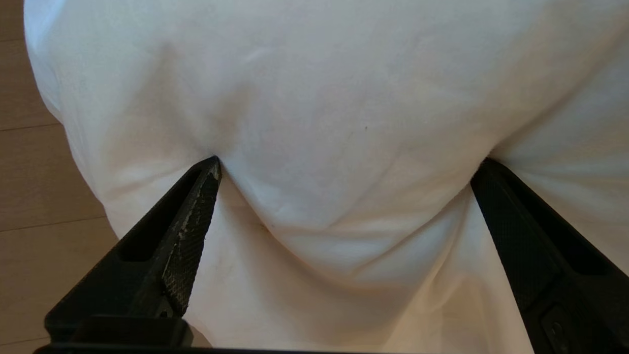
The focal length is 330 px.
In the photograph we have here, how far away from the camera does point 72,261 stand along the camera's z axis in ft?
1.947

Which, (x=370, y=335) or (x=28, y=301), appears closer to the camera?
(x=370, y=335)

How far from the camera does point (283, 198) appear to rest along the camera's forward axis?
0.428ft

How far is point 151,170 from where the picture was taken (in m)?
0.140

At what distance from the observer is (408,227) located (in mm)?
128

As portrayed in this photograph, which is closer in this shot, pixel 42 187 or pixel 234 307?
pixel 234 307

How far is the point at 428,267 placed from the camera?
0.449 ft

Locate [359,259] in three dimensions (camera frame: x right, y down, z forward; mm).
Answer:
(19, 34, 136)

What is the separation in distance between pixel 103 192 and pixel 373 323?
0.452ft

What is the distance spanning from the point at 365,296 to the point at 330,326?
0.028m

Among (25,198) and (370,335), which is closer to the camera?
(370,335)

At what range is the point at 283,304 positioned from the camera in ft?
0.528

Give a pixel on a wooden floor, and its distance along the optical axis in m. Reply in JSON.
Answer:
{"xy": [26, 197], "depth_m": 0.594}

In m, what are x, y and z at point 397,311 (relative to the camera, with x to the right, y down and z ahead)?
(0.039, 0.063, 0.154)

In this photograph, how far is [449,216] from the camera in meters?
0.130

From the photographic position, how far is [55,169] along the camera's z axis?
60.1 centimetres

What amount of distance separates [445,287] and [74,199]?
2.208ft

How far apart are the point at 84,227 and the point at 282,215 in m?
0.622
